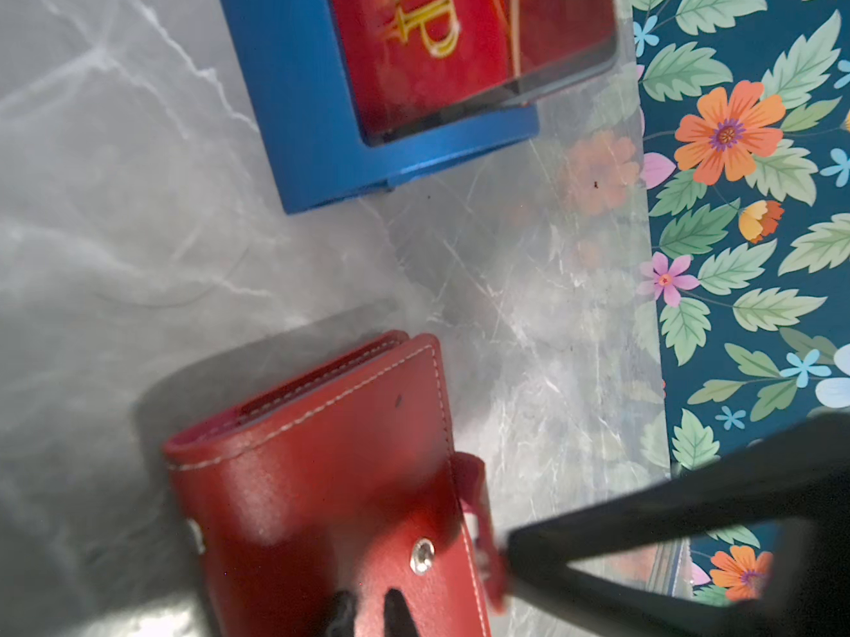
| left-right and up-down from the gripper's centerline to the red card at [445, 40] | right: 1.4 centimetres, then up: 10.4 centimetres |
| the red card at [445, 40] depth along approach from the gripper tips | 4.3 centimetres |
